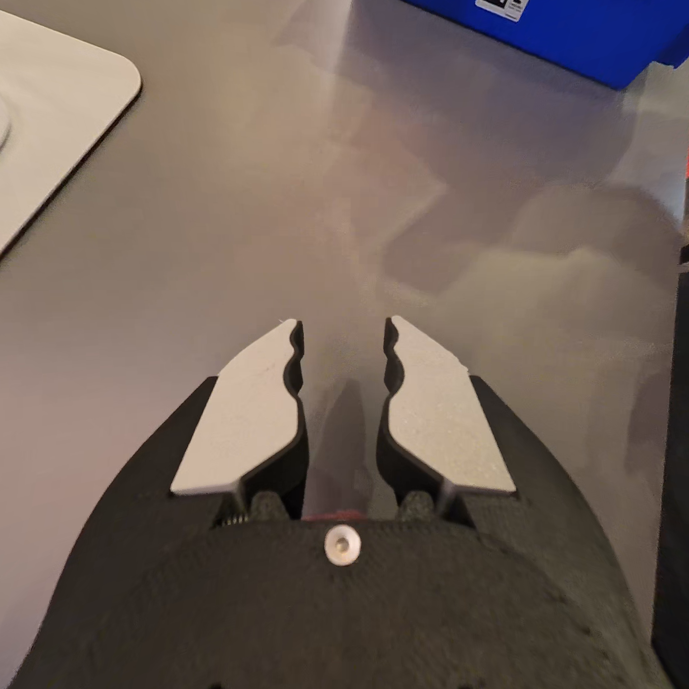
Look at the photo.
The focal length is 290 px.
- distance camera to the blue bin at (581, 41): 9.5 inches
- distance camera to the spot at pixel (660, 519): 6.5 inches
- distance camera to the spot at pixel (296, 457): 2.8 inches
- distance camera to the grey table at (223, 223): 7.5 inches
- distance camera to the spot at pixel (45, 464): 5.7 inches
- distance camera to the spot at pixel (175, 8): 9.4 inches
